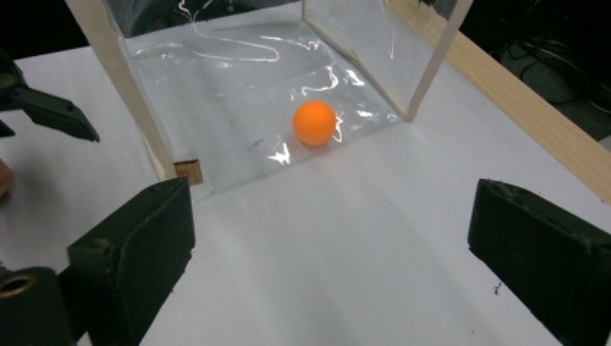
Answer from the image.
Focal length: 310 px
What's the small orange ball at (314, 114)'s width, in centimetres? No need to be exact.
Close to 4 cm.
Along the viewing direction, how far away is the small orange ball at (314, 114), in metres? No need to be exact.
Looks like 0.28 m.
